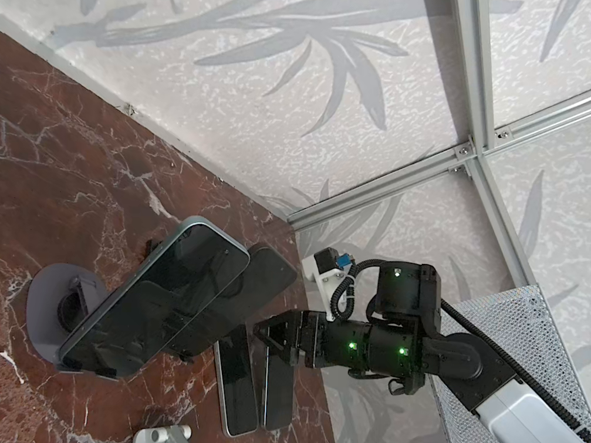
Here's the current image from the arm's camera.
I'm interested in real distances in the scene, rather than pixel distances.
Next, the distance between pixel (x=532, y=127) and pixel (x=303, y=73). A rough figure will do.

roughly 45 cm

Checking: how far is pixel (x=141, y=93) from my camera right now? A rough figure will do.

roughly 50 cm

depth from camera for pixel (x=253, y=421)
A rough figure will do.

roughly 49 cm

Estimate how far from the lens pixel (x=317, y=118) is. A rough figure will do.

roughly 65 cm

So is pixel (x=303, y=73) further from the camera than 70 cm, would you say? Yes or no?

no

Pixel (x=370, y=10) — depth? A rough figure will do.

roughly 50 cm

